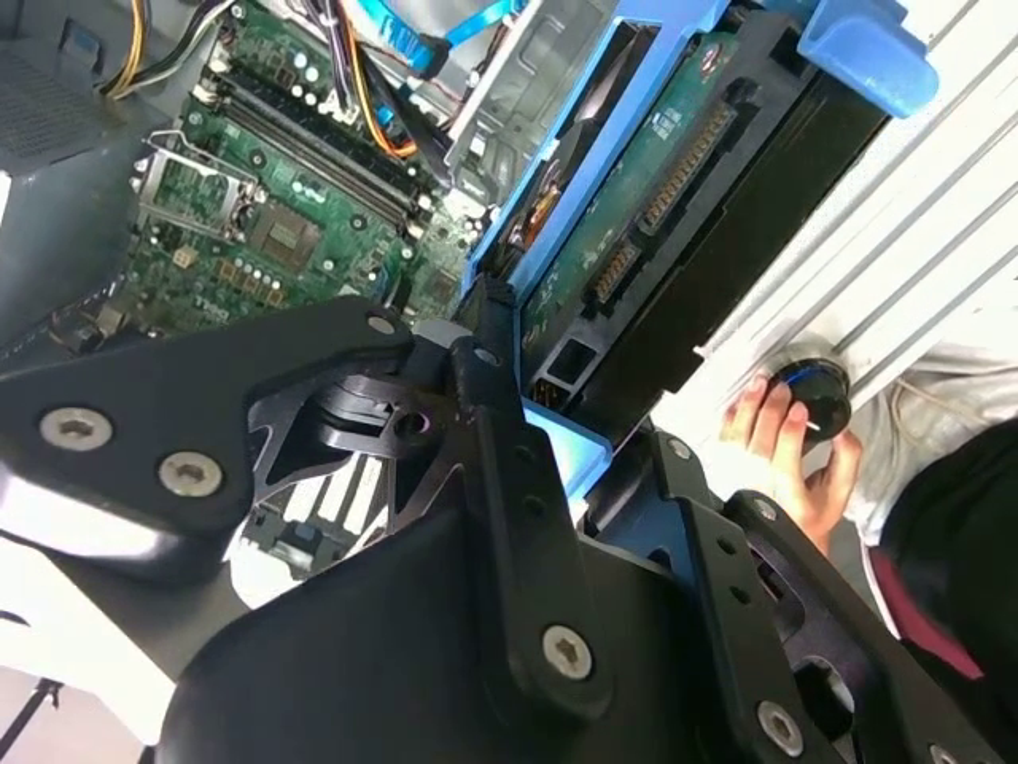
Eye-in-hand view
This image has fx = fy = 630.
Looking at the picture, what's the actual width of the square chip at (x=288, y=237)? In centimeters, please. approx. 4.1 cm
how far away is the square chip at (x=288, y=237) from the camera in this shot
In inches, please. approx. 17.2 in
